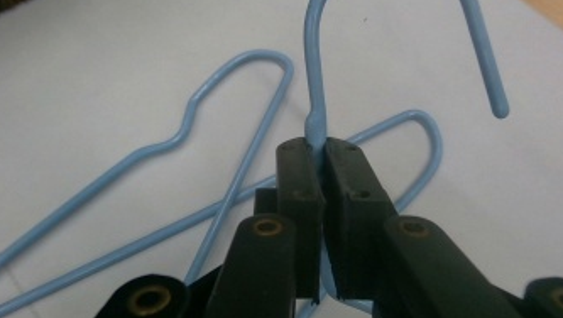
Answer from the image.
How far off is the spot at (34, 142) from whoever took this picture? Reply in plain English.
In camera coordinates, the spot at (34, 142) has a depth of 17.8 cm.
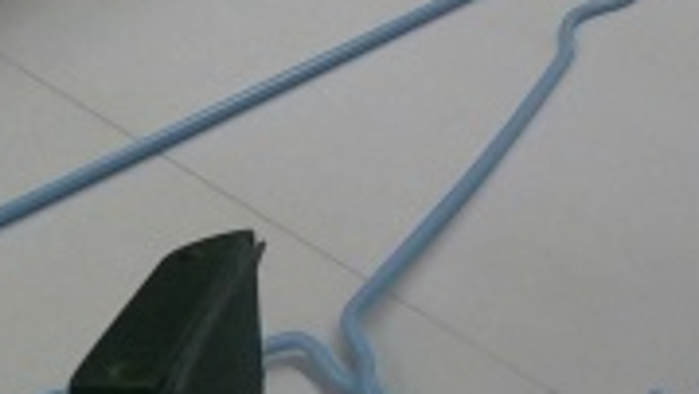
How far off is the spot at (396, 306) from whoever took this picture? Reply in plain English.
In camera coordinates, the spot at (396, 306) has a depth of 21.2 cm.
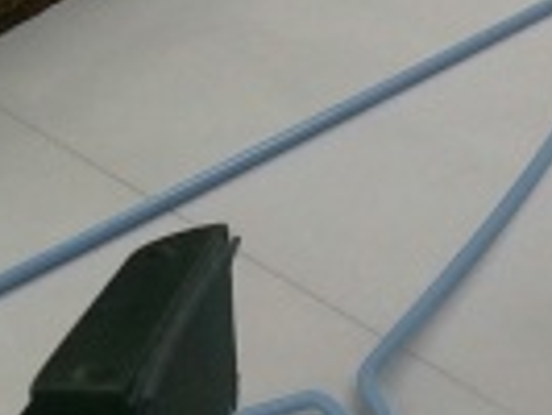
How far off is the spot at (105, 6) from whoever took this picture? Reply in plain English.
In camera coordinates, the spot at (105, 6) has a depth of 38.4 cm.
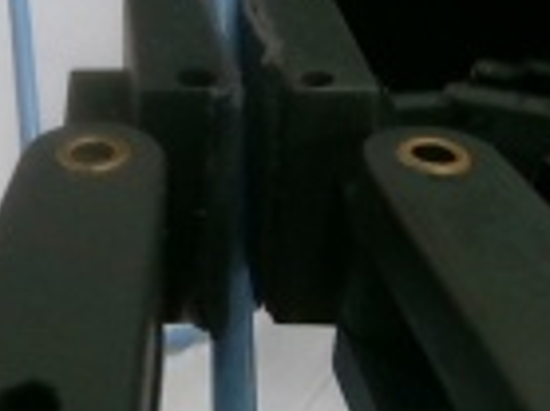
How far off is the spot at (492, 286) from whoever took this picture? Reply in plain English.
In camera coordinates, the spot at (492, 286) has a depth of 6.6 cm.
